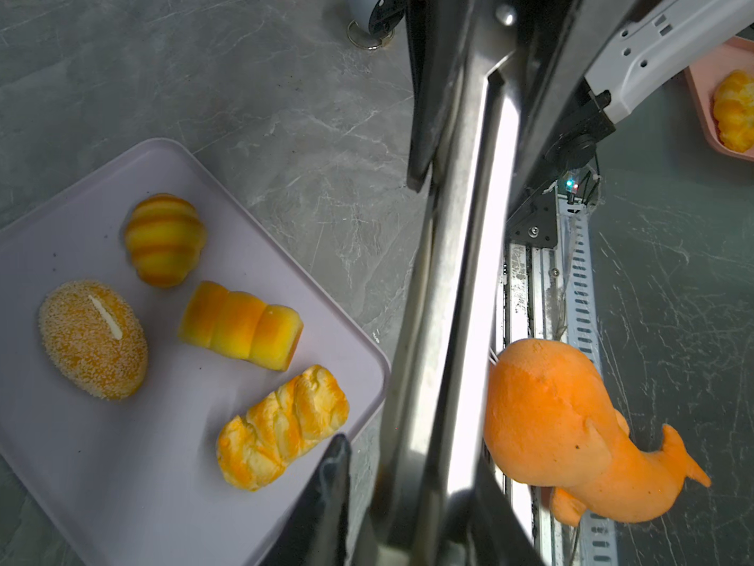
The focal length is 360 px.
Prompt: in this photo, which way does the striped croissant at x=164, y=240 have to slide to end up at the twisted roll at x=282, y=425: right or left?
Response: right

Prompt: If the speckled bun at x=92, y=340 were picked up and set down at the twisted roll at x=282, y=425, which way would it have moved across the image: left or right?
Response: right

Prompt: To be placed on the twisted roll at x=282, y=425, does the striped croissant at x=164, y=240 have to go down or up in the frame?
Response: down

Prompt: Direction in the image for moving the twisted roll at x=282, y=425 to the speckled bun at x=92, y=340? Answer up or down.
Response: up

